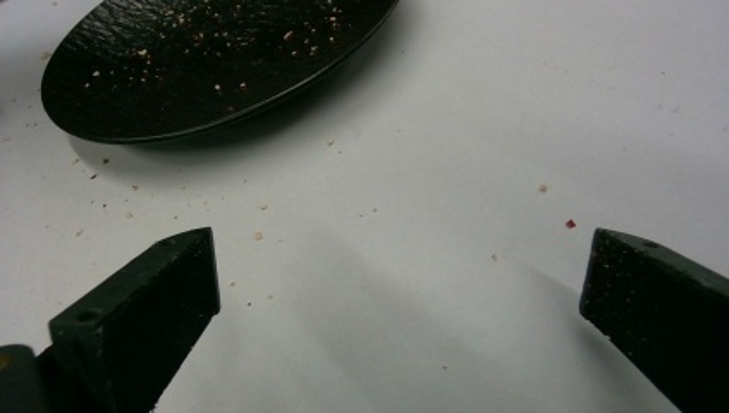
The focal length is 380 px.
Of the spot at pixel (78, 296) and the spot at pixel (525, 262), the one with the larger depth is the spot at pixel (78, 296).
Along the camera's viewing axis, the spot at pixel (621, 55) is 154mm out.
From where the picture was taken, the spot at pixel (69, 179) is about 184mm away.
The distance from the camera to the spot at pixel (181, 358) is 72mm.
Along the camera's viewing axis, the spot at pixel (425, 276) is 119mm out.
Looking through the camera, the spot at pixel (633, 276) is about 69mm away.
